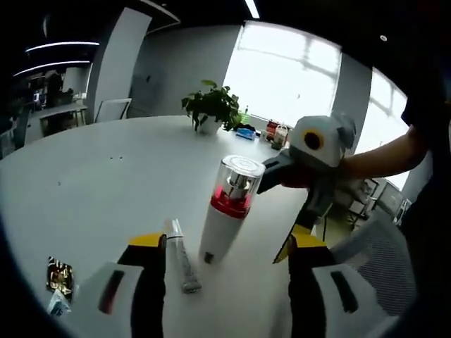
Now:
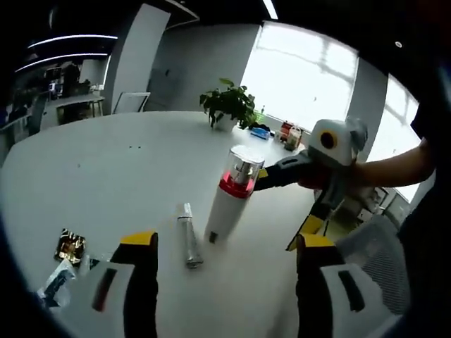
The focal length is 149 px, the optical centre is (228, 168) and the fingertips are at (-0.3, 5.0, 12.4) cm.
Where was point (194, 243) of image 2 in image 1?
[188, 266]
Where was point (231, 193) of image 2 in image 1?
[226, 212]
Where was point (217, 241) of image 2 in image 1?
[213, 262]
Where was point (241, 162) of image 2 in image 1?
[235, 174]
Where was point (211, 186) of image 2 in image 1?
[202, 197]
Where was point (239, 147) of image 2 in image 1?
[232, 157]
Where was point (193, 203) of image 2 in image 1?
[182, 218]
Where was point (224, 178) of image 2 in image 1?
[216, 194]
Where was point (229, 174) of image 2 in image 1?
[222, 190]
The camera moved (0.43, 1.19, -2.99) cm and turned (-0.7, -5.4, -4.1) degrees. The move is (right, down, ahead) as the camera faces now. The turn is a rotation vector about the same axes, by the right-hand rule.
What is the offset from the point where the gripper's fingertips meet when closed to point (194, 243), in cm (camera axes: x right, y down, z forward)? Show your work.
Match in image 1: (188, 266)
Lens distortion: too large to triangulate
Estimated depth: about 19.1 cm
Right of the camera: about -4.8 cm
Down from the camera: about 10.7 cm
From the fingertips = (right, down, depth) - fingertips = (-4.8, 10.7, 19.1) - (-0.3, 5.0, 12.4) = (-4.5, 5.7, 6.7) cm
Between the fingers? no
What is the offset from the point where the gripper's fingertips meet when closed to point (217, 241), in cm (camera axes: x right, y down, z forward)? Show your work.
Match in image 1: (213, 262)
Lens distortion: too large to triangulate
Estimated depth: about 20.8 cm
Right of the camera: about -1.7 cm
Down from the camera: about 11.1 cm
From the fingertips = (right, down, depth) - fingertips = (-1.7, 11.1, 20.8) - (-0.3, 5.0, 12.4) = (-1.4, 6.1, 8.4) cm
Between the fingers? no
